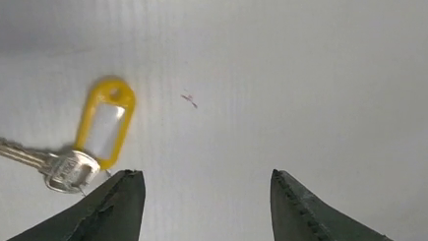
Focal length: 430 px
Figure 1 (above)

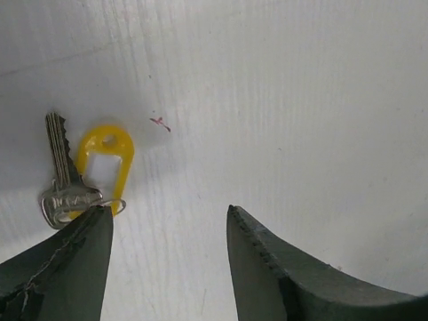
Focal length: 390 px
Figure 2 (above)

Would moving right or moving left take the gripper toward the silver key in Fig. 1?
left
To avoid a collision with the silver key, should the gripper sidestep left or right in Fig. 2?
right
